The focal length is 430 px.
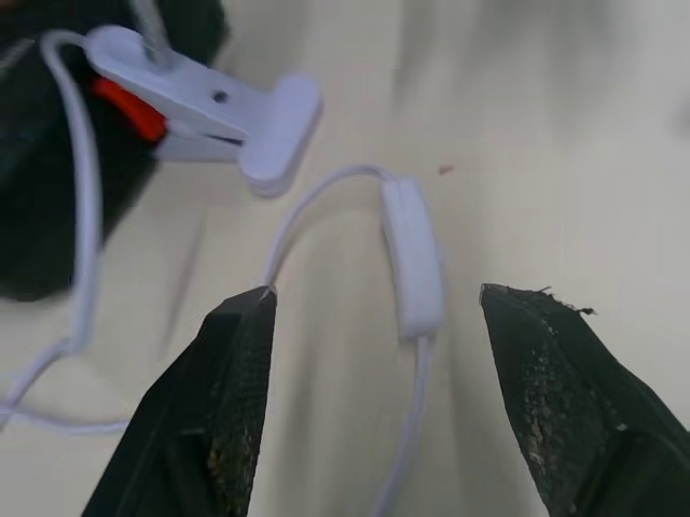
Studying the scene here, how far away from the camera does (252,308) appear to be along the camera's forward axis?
85mm

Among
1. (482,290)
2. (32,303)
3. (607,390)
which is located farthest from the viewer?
(32,303)

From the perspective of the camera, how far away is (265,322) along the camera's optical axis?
0.094 m

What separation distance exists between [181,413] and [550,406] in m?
0.060

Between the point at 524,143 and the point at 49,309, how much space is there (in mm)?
246

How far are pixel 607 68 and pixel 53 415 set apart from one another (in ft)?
0.967

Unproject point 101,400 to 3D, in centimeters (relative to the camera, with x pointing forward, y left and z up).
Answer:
(18.4, 10.6, -6.1)

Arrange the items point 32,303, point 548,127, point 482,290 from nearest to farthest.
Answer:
point 482,290
point 548,127
point 32,303

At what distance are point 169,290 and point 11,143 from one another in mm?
90

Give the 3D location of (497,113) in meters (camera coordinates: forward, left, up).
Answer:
(0.196, -0.071, 0.068)

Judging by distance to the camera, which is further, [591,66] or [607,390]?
[591,66]

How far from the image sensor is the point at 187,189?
0.231 meters

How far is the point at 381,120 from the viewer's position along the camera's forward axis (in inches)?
8.43

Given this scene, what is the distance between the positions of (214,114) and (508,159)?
0.140 m

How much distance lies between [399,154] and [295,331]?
0.312 feet

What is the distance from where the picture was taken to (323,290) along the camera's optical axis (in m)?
0.179

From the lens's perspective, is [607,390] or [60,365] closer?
[607,390]

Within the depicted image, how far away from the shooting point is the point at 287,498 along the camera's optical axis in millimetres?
146

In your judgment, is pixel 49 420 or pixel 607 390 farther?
pixel 49 420

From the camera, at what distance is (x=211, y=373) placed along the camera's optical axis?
0.068 m

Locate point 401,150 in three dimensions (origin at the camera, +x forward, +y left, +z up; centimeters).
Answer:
(20.1, -2.7, 5.2)

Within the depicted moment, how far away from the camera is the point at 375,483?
5.53 inches

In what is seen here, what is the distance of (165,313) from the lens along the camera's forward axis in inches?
7.75
